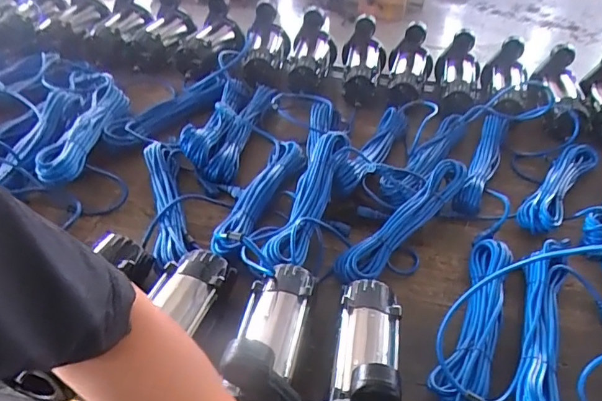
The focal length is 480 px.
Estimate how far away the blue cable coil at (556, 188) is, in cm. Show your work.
Opposite edges: (592, 147), (528, 230)
Actual size ~ 21.6 cm
Apparent size = sqrt((592 - 528)**2 + (230 - 147)**2) = 105 px
Distance from the camera = focal length * actual size / apparent size = 480 * 21.6 / 105 = 98.7 cm
